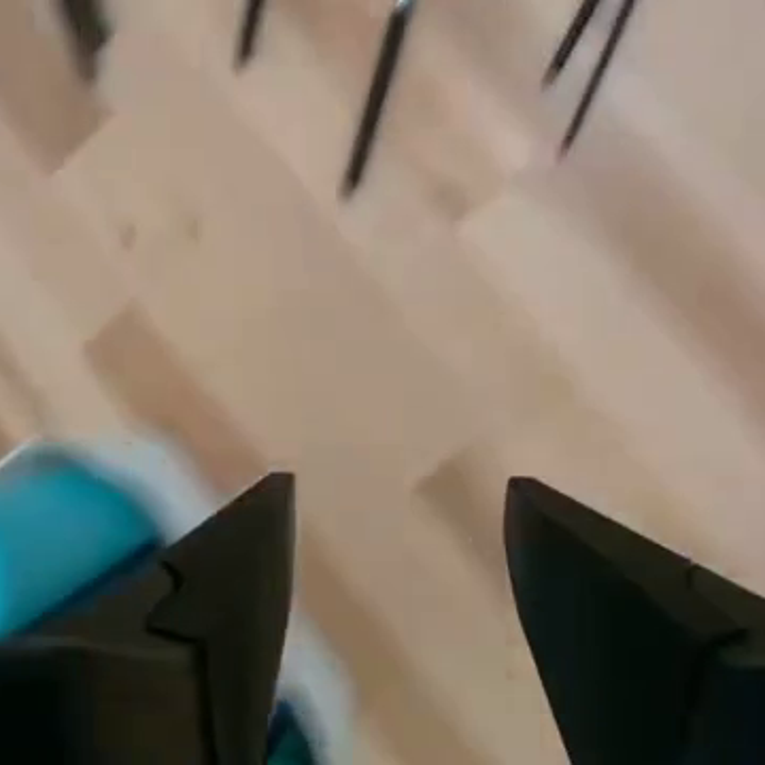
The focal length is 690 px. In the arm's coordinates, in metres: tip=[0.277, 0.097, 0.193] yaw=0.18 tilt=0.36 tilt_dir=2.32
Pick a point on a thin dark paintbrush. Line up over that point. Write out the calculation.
Thin dark paintbrush: pixel (389, 52)
Going straight down, the gripper lands at: (449, 399)
Offset right in the picture ≈ -0.027 m
Offset up in the picture ≈ 0.152 m
Picture right, in the arm's axes = (cos(yaw), sin(yaw)) = (cos(0.18), sin(0.18)) = (0.984, 0.179)
Picture up, in the arm's axes = (-sin(yaw), cos(yaw)) = (-0.179, 0.984)
Move = offset right × picture right + offset up × picture up = -0.027 × (0.984, 0.179) + 0.152 × (-0.179, 0.984) = (-0.054, 0.145) m
Target = tip + move = (0.277, 0.097) + (-0.054, 0.145) = (0.223, 0.242) m
Length of the move = √((-0.054)² + 0.145²) = 0.155 m
Lined up to begin with (within 0.02 m)? 0.155 ≥ 0.02, so no
